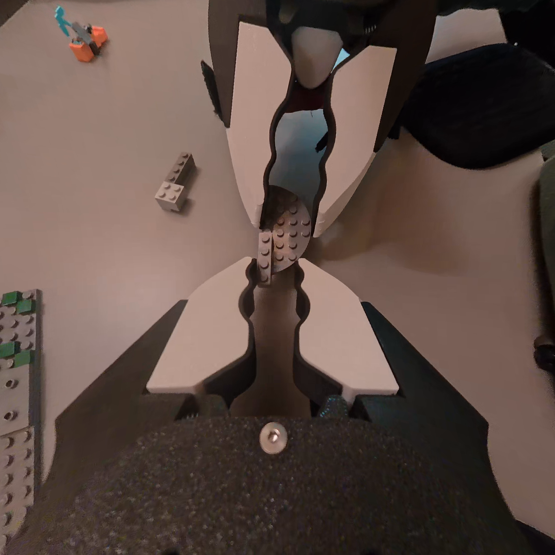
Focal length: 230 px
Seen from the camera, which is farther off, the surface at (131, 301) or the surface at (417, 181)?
The surface at (417, 181).

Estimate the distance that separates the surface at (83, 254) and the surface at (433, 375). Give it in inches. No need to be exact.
8 inches.

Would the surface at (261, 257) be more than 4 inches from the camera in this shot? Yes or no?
Yes.

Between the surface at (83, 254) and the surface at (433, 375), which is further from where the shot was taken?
The surface at (83, 254).

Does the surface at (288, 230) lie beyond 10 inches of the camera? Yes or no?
No.

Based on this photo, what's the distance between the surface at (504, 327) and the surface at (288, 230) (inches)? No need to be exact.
6 inches.

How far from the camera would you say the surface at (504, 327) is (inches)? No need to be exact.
6 inches.

